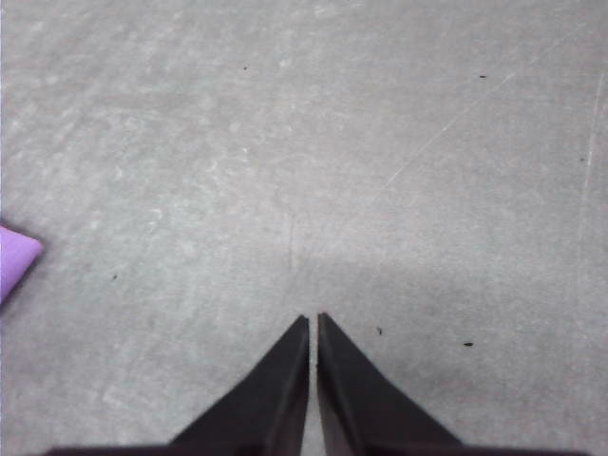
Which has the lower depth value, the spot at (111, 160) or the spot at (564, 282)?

The spot at (564, 282).

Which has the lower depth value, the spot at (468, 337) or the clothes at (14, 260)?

The spot at (468, 337).

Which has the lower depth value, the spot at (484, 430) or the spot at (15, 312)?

The spot at (484, 430).

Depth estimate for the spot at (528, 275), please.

28.0 centimeters.

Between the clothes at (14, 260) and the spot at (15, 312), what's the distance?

3.7 centimeters.

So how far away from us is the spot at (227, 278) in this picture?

30.6 centimeters.

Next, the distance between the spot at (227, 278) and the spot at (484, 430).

18.5 centimeters.

